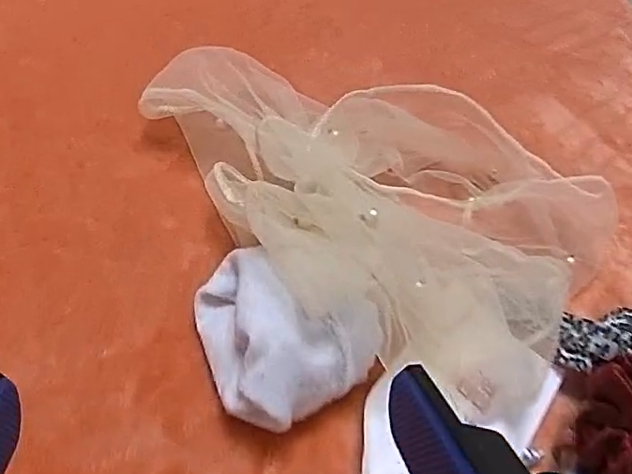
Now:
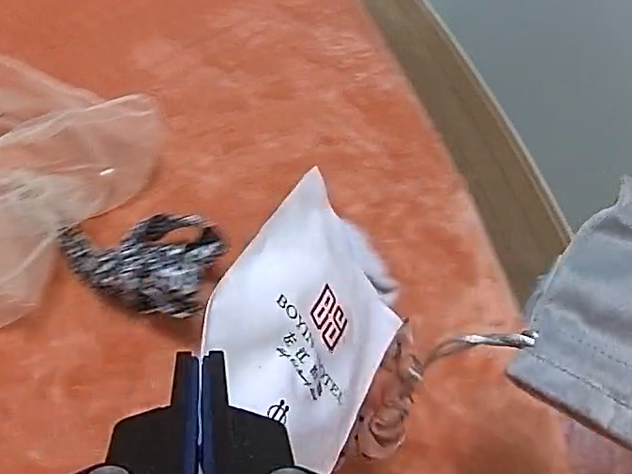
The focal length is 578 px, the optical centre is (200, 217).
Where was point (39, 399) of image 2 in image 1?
out of view
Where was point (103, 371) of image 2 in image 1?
out of view
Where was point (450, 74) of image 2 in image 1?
out of view
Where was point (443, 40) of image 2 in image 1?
out of view
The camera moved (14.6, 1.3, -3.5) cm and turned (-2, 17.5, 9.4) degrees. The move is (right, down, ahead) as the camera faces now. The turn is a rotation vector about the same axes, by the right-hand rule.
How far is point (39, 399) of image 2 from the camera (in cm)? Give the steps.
Match in image 1: out of view, so can't triangulate
Estimated depth ≈ 23.8 cm
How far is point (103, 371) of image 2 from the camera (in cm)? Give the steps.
Match in image 1: out of view, so can't triangulate
Estimated depth ≈ 25.4 cm
